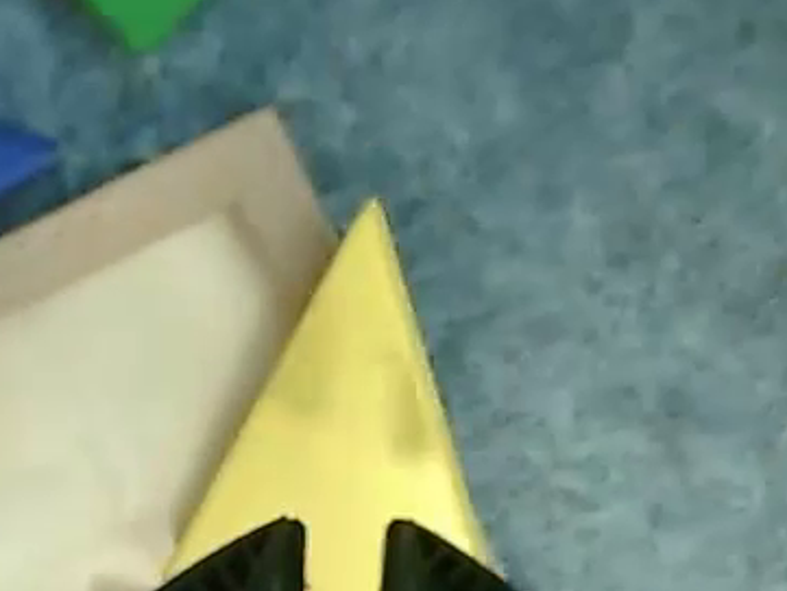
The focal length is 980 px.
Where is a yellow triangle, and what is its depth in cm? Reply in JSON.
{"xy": [343, 445], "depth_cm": 14.2}
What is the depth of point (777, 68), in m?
0.135
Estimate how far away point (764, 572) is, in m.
0.162
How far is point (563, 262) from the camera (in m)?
0.143
